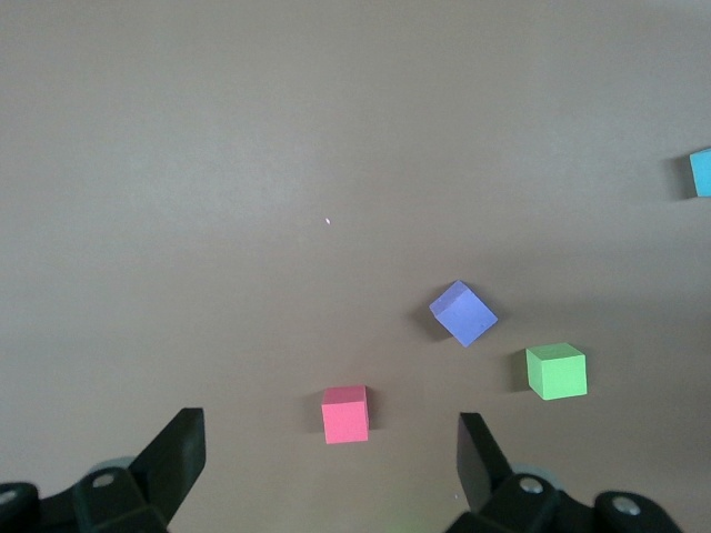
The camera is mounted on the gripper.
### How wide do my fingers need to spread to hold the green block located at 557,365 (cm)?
7.6 centimetres

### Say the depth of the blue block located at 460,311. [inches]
22.7 inches

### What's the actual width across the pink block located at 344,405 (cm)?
6.1 centimetres

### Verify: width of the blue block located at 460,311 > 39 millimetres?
yes

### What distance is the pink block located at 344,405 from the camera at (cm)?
60.4 centimetres

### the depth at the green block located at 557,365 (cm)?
58.9 centimetres

